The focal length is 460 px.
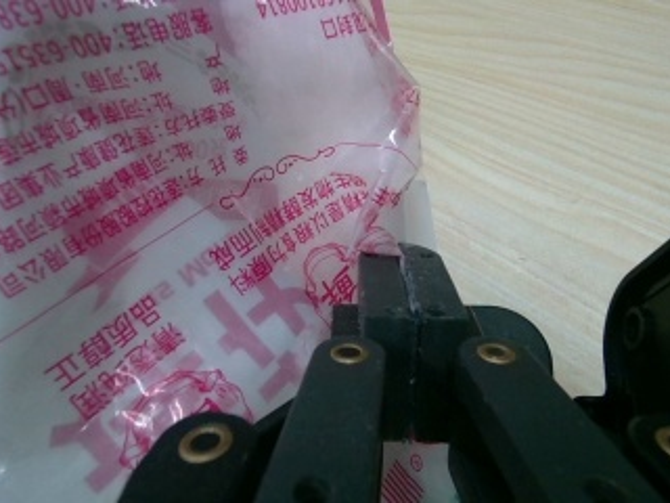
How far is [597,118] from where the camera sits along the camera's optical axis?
250 millimetres

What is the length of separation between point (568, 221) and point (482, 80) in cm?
11.7

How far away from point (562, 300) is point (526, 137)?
4.04 inches

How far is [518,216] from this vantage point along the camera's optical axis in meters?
0.237

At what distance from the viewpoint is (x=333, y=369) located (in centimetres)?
6.9

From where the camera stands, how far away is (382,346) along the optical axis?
81 mm

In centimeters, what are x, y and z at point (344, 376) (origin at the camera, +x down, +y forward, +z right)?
(1.8, 6.8, 0.1)

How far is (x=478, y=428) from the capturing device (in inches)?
2.51

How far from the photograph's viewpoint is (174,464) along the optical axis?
2.17 inches

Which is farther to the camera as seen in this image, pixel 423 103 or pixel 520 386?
pixel 423 103

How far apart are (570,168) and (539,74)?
7.6 cm

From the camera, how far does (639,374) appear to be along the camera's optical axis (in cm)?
9.8

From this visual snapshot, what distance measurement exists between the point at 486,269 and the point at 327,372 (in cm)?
17.8

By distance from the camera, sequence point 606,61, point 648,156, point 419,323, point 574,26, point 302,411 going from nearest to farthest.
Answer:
1. point 302,411
2. point 419,323
3. point 648,156
4. point 606,61
5. point 574,26

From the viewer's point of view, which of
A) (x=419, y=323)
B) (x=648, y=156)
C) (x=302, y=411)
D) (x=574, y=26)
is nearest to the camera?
(x=302, y=411)

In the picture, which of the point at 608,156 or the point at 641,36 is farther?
the point at 641,36

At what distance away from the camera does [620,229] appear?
21.6 centimetres

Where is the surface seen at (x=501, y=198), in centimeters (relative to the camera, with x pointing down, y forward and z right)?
(-2.9, 24.6, 9.1)

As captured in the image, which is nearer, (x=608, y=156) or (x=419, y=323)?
(x=419, y=323)

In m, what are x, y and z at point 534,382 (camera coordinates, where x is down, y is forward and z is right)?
(0.019, 0.064, 0.029)

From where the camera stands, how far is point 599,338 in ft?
0.645
